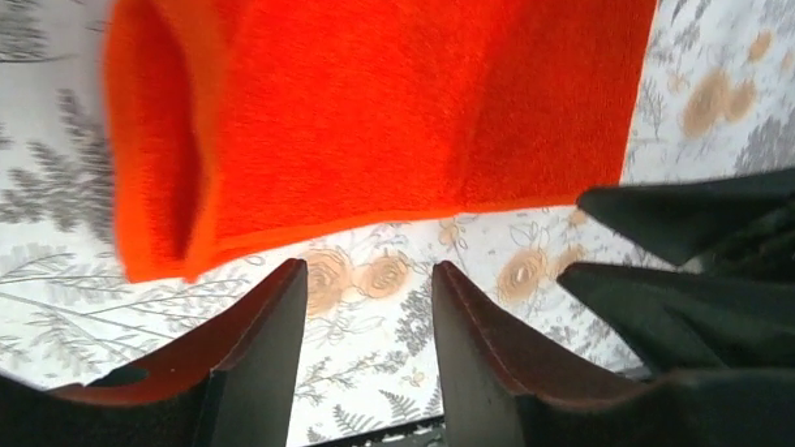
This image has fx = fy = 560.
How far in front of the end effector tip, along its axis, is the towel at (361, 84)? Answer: 3.4 inches in the pointing direction.
